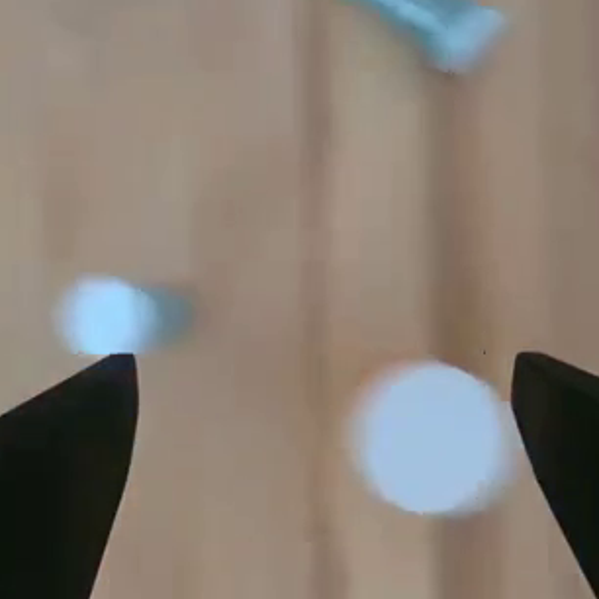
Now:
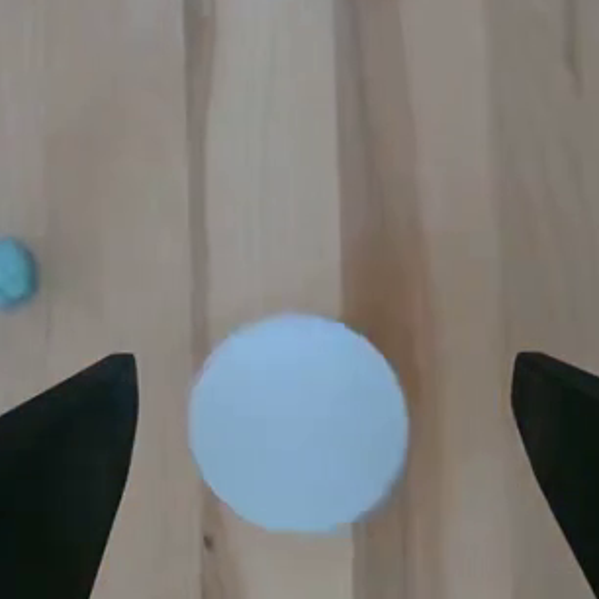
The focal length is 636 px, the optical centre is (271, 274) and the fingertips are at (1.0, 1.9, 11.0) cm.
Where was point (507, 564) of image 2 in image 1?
[557, 557]
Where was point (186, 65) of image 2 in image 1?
[308, 161]
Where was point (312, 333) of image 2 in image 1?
[450, 382]
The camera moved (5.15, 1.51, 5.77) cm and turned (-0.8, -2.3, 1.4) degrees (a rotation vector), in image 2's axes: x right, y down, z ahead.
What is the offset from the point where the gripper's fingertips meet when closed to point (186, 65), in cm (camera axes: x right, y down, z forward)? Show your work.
Same point in image 1: (308, 161)
Lens distortion: small
Corrected for the turn = (308, 161) rotated by (0.8, 2.3, -1.4) degrees = (331, 150)
Parallax in x = 331 − 186 = 145 px
Pixels from centre = 331 − 271 = 60 px
Depth = (focal length × move right − pixels from centre × move ahead) / parallax = (636 × 5.15 − 60 × 5.77) / 145 = (3275.4 − 346.2) / 145 = 2929.2 / 145 = 20.2 cm
Right of the camera = (x − centre x) × depth / focal length = (186 − 271) × 20.2 / 636 = -2.7 cm
Down from the camera = (y − centre y) × depth / focal length = (65 − 274) × 20.2 / 636 = -6.6 cm
Offset = (right, down, depth) − fingertips = (-2.7, -6.6, 20.2) − (1.0, 1.9, 11.0) = (-3.7, -8.5, 9.2) cm
Between the fingers? no
